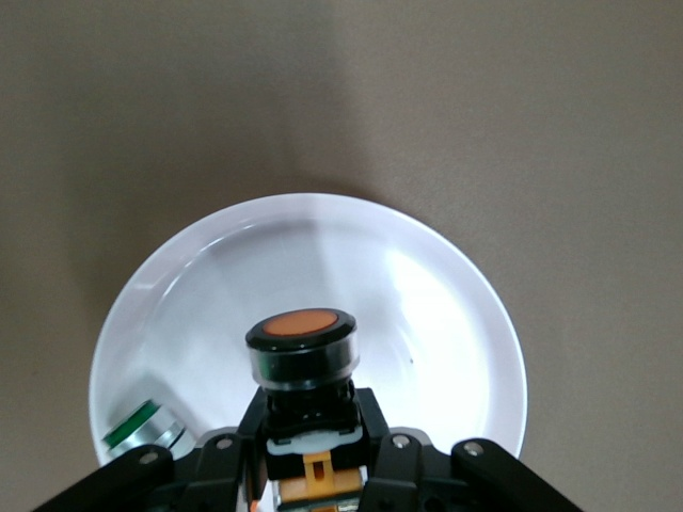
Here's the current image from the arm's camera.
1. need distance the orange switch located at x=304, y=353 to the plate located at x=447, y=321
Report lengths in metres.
about 0.089 metres
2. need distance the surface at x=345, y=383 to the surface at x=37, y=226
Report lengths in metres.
about 0.153 metres
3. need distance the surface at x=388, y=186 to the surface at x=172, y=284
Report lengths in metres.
about 0.102 metres
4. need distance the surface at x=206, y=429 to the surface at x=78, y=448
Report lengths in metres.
about 0.062 metres
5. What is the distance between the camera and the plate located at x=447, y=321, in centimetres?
about 18.3 centimetres
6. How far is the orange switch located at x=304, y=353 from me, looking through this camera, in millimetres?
about 114 millimetres
